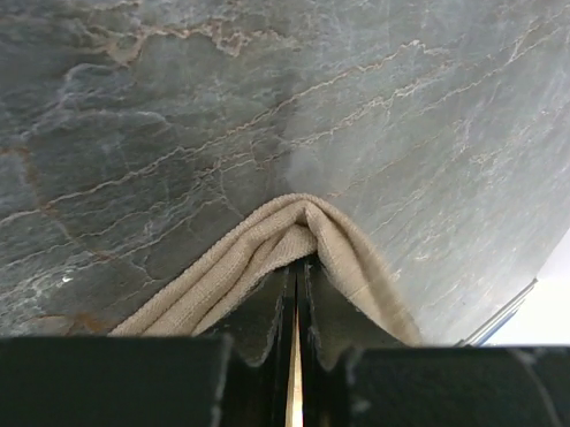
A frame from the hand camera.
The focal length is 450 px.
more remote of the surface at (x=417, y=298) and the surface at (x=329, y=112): The surface at (x=417, y=298).
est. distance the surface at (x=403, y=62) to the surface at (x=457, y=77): 3.9 centimeters.
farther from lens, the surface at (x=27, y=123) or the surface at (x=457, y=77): The surface at (x=457, y=77).
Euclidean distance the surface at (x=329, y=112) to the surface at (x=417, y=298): 21.1 centimeters.
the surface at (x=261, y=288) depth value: 10.8 centimeters.
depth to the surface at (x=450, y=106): 17.4 centimeters.
